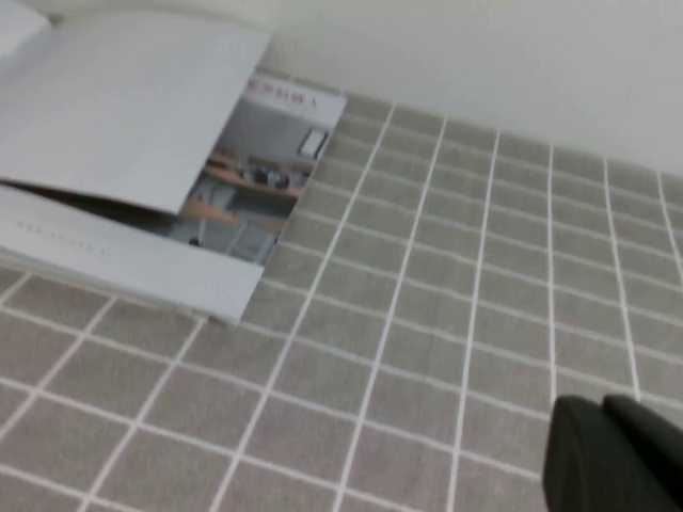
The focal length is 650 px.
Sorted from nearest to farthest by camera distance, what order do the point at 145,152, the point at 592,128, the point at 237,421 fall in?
the point at 237,421
the point at 145,152
the point at 592,128

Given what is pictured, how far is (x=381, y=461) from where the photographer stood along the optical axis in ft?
1.017

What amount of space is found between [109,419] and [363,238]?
20.6cm

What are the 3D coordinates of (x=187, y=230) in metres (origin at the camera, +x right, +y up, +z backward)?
(-0.092, 0.024, -0.390)

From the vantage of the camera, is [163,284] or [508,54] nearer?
[163,284]

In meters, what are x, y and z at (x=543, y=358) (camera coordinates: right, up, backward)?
(0.120, -0.052, -0.384)

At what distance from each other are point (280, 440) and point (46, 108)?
29.2cm

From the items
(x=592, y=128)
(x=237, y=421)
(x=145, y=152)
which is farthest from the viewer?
(x=592, y=128)

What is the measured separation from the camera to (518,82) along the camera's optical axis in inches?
21.69

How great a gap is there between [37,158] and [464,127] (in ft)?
1.157

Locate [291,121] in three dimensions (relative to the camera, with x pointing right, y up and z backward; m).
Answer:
(-0.039, 0.120, -0.518)

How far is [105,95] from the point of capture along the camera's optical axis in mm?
470

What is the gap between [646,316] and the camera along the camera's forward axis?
431 mm

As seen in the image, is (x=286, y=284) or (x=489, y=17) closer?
(x=286, y=284)

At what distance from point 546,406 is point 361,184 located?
21.5 cm

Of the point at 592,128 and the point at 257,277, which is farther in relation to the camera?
the point at 592,128

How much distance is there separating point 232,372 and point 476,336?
14.8 cm

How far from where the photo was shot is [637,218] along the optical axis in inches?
20.51

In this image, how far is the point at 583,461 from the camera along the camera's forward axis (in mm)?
93

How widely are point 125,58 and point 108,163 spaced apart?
0.142 m

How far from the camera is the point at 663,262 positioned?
482 millimetres

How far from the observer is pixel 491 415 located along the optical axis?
0.344 metres

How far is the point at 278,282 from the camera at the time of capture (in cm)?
39.0
